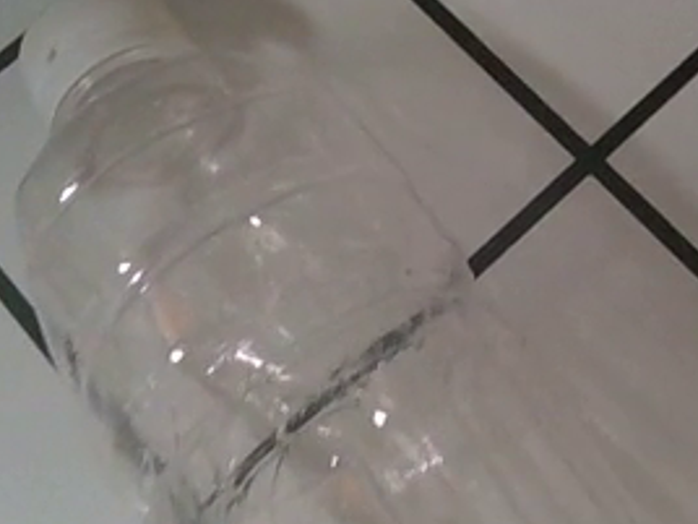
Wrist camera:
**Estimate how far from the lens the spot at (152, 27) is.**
Looks like 19.2cm.

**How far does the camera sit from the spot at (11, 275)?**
Estimated at 20.9cm.

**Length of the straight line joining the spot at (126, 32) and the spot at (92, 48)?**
Roughly 0.7cm.

